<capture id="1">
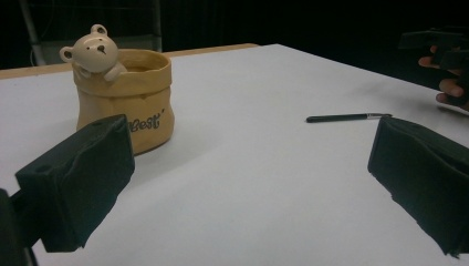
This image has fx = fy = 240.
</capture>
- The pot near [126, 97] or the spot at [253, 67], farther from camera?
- the spot at [253, 67]
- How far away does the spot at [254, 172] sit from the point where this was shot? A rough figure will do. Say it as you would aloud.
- twenty-two centimetres
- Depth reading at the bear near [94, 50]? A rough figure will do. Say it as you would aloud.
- sixteen centimetres
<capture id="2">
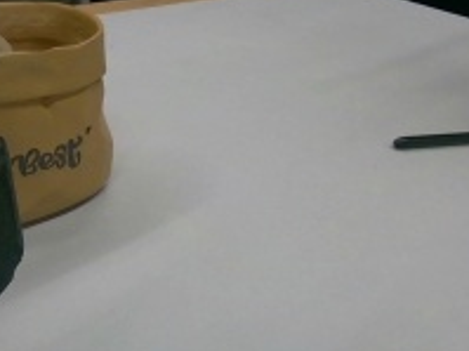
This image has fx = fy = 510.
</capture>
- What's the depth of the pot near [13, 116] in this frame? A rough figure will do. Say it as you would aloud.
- nineteen centimetres
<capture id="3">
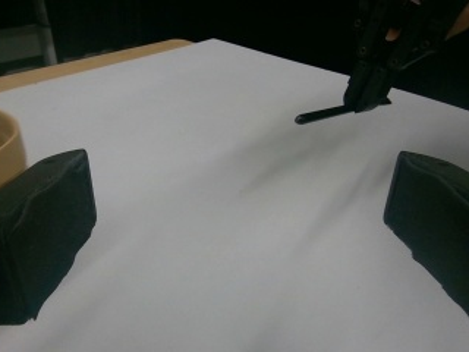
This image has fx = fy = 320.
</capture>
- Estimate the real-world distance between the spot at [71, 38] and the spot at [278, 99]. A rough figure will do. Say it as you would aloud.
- two hundred nineteen centimetres
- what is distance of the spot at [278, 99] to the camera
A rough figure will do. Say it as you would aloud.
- forty-six centimetres
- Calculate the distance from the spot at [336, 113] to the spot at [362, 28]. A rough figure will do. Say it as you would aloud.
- seven centimetres
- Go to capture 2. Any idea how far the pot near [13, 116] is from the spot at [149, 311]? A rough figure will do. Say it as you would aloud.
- nine centimetres
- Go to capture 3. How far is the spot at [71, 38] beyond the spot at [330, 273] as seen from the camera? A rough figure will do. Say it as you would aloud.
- one hundred eighty-nine centimetres
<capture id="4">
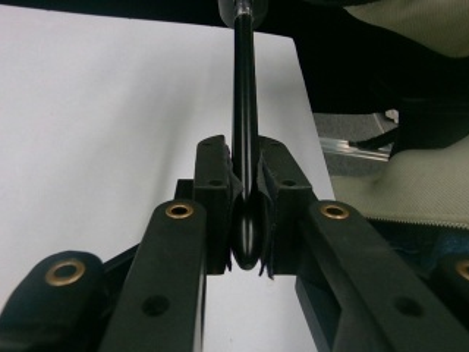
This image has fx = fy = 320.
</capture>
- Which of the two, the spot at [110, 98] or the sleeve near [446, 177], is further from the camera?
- the spot at [110, 98]
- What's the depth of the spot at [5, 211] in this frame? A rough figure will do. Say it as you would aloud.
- twenty centimetres
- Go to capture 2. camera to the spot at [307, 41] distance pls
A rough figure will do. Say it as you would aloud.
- forty-nine centimetres
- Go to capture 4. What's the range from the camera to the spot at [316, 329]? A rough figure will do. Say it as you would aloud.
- seven centimetres
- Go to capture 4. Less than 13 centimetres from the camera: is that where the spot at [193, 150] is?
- no
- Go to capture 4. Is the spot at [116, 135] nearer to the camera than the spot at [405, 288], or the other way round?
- the spot at [405, 288]
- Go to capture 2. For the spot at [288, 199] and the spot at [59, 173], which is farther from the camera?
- the spot at [288, 199]
